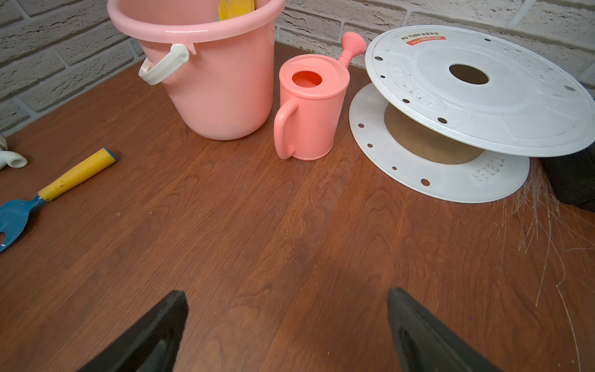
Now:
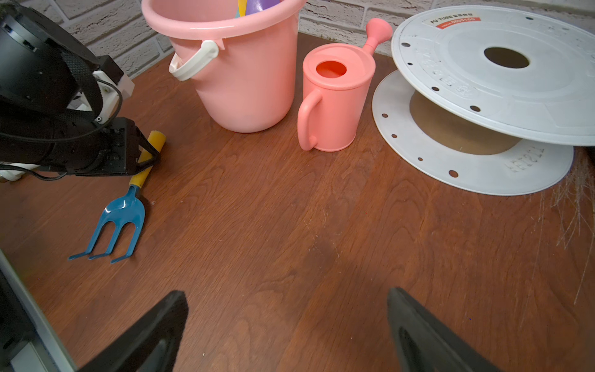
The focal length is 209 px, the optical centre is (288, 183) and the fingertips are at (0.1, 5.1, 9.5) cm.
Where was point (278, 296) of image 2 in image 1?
[253, 312]
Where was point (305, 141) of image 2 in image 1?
[282, 149]
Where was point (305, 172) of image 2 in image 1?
[283, 181]
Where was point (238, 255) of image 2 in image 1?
[210, 270]
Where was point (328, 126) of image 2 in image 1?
[305, 135]
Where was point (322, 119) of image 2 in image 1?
[299, 127]
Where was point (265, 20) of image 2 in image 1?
[239, 27]
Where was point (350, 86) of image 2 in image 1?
[326, 96]
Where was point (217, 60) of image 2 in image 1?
[188, 65]
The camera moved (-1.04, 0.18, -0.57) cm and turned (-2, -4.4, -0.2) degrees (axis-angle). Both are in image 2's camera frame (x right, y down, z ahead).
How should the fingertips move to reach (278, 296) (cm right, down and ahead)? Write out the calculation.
Same point in image 1: (253, 312)
Lens distortion: small
Corrected for the turn = (253, 312) rotated by (2, 4.4, 0.2) degrees = (269, 301)
Disparity in x = 269 - 278 = -9 px, too small to triangulate
Estimated depth: about 24.9 cm
Right of the camera: about -1.1 cm
Down from the camera: about 12.6 cm
From the fingertips = (right, down, depth) - fingertips = (-1.1, 12.6, 24.9) - (0.1, 5.1, 9.5) = (-1.2, 7.5, 15.4) cm
Between the fingers? no
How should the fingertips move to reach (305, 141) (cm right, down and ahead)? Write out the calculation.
Same point in image 1: (282, 149)
Lens distortion: small
Corrected for the turn = (282, 149) rotated by (2, 4.4, 0.2) degrees = (298, 141)
Disparity in x = 298 - 305 = -7 px, too small to triangulate
Estimated depth: about 31.1 cm
Right of the camera: about 2.5 cm
Down from the camera: about -5.9 cm
From the fingertips = (right, down, depth) - fingertips = (2.5, -5.9, 31.1) - (0.1, 5.1, 9.5) = (2.4, -11.0, 21.6) cm
Between the fingers? no
